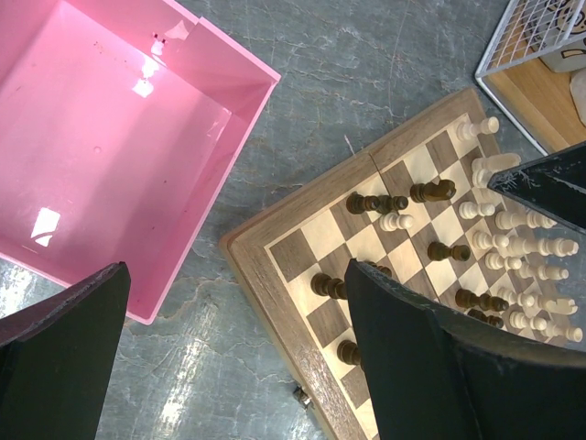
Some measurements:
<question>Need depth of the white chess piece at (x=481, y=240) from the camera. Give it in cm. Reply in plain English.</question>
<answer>From the lens, the white chess piece at (x=481, y=240) is about 35.9 cm away.</answer>
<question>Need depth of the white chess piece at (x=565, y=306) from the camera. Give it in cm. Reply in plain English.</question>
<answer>The white chess piece at (x=565, y=306) has a depth from the camera of 36.3 cm.</answer>
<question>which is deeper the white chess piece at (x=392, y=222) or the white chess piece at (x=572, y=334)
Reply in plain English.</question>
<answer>Of the pair the white chess piece at (x=392, y=222) and the white chess piece at (x=572, y=334), the one farther out is the white chess piece at (x=572, y=334).</answer>
